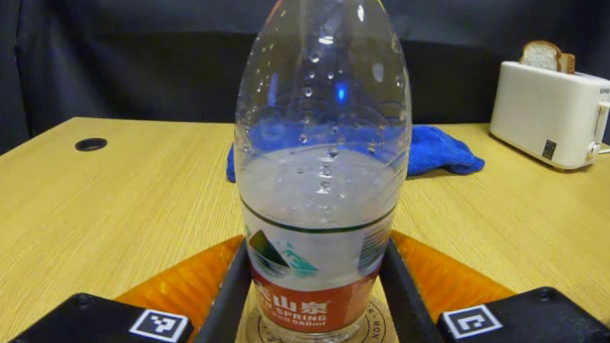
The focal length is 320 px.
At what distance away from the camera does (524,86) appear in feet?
1.238

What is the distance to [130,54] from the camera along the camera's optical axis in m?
0.459

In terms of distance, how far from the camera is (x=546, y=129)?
345 millimetres

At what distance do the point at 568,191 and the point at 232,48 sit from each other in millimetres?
537

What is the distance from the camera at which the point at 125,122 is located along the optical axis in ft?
1.605

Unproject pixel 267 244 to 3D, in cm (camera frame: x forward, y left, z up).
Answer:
(11.3, 1.4, -3.0)

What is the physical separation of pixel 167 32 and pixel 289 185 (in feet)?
1.576

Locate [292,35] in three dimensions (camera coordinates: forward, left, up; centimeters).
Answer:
(8.4, 0.4, 4.5)

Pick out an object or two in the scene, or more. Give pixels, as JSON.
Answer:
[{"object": "clear water bottle", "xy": [320, 142]}]

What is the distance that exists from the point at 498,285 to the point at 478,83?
1.655 feet

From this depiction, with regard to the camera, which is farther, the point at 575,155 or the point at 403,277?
the point at 575,155

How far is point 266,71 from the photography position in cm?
9.0

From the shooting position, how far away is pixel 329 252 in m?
0.107

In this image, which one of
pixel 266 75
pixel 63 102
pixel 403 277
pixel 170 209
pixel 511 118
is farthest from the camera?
pixel 63 102

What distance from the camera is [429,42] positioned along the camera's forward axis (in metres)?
0.437

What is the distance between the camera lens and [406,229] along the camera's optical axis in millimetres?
263

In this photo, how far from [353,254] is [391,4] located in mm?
452

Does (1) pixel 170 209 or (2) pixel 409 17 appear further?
(2) pixel 409 17
